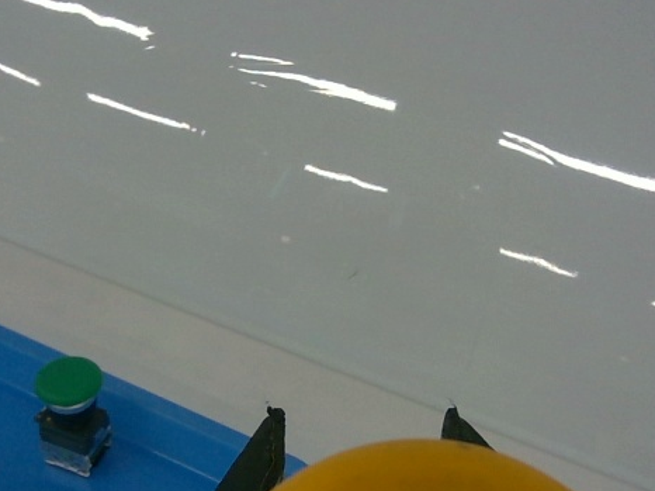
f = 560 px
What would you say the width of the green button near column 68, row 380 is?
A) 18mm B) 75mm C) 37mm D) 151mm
C

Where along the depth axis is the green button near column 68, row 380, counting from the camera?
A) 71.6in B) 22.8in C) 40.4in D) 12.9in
D

